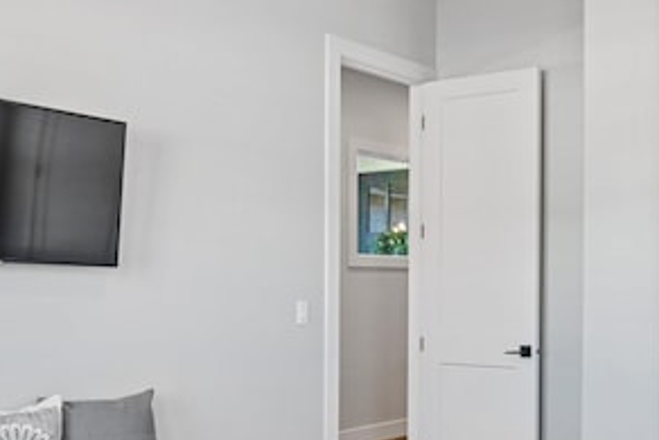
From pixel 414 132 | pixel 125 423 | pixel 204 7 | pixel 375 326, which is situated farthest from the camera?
pixel 375 326

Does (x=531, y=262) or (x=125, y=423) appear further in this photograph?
(x=531, y=262)

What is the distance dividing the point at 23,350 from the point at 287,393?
135 centimetres

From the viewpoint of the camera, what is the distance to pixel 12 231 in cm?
335

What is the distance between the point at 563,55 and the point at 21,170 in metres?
2.79

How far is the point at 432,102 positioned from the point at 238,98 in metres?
1.34

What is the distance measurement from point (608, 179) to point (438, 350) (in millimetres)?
1562

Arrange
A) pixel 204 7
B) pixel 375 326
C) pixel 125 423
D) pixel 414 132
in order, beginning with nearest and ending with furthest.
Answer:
pixel 125 423 → pixel 204 7 → pixel 414 132 → pixel 375 326

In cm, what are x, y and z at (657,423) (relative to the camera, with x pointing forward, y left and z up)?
(370, -138, -86)

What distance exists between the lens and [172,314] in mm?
3950

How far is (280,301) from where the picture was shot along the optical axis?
440 centimetres

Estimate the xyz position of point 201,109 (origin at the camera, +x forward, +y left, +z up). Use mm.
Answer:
(4121, 533, 469)

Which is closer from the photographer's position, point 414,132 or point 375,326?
point 414,132

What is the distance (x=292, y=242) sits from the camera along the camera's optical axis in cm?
447

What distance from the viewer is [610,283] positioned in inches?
153

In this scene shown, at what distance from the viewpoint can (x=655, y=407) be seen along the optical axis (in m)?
3.71

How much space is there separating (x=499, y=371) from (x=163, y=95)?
2.19 meters

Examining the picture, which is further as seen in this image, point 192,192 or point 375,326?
point 375,326

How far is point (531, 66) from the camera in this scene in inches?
195

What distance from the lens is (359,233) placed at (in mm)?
7304

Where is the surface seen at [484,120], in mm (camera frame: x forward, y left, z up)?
(4981, -841, 540)

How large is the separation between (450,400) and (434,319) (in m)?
0.46

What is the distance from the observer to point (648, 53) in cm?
382
